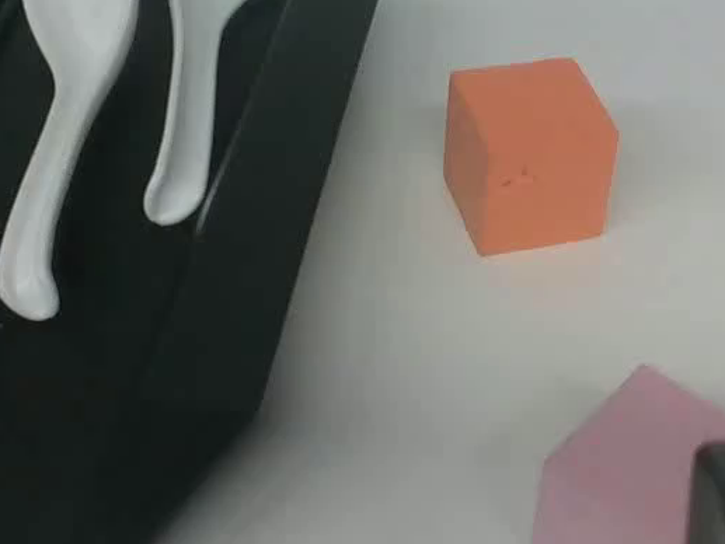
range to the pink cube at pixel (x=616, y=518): 24 cm
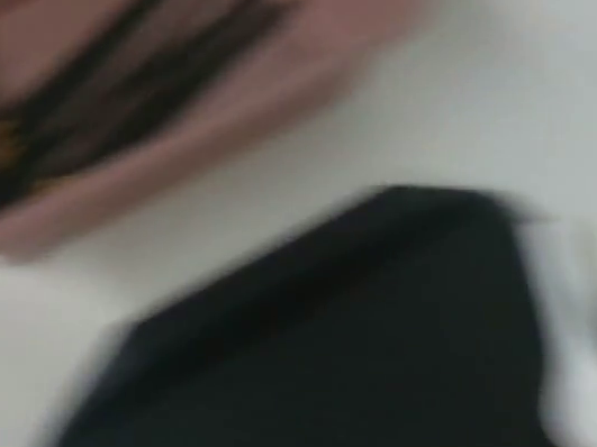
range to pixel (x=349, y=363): 57 cm
